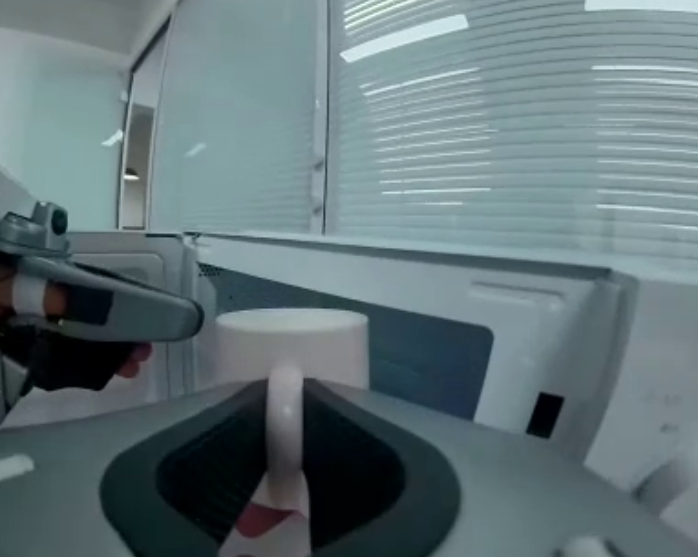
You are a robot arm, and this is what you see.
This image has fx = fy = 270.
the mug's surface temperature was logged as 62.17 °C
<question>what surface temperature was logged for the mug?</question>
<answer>the mug's surface temperature was logged as 62.17 °C.</answer>
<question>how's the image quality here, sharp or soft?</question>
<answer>a bit soft and hazy</answer>
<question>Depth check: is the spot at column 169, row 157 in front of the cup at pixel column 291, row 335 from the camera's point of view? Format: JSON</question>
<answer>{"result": false}</answer>
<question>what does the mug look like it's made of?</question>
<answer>it looks like glazed ceramic.</answer>
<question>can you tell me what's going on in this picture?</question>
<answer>a gripper is lined up with the handle of a white mug in front of what looks like an open microwave door, with another gripper-like device held at the left and glass panels and blinds behind.</answer>
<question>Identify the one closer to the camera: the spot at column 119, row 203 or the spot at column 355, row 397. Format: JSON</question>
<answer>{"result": "spot at column 355, row 397"}</answer>
